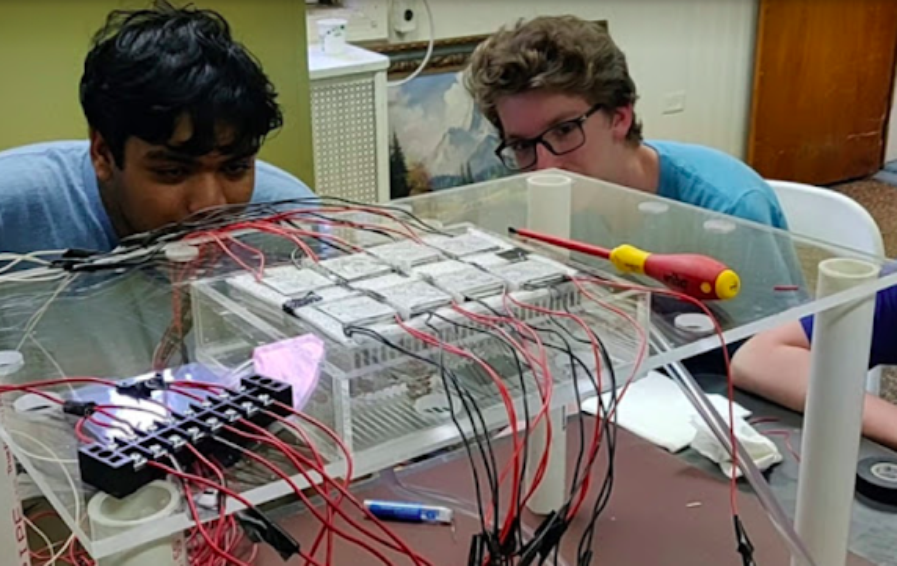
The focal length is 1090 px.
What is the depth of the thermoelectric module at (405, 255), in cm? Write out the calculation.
Edge pixels: (367, 251), (442, 255)
True size ≈ 6.2 cm
Apparent size = √((442 - 367)² + (255 - 251)²) = 75 px
Distance = focal length · true size / apparent size = 1090 · 6.2 / 75 = 90.1 cm
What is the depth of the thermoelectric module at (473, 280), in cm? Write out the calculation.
Edge pixels: (431, 279), (506, 286)
True size ≈ 5.6 cm
Apparent size = √((506 - 431)² + (286 - 279)²) = 75 px
Distance = focal length · true size / apparent size = 1090 · 5.6 / 75 = 81.4 cm
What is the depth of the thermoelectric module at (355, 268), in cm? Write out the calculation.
Edge pixels: (318, 262), (391, 268)
True size ≈ 5.7 cm
Apparent size = √((391 - 318)² + (268 - 262)²) = 73 px
Distance = focal length · true size / apparent size = 1090 · 5.7 / 73 = 85.1 cm
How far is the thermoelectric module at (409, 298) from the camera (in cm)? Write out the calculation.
Edge pixels: (376, 292), (450, 299)
True size ≈ 5.3 cm
Apparent size = √((450 - 376)² + (299 - 292)²) = 74 px
Distance = focal length · true size / apparent size = 1090 · 5.3 / 74 = 78.1 cm
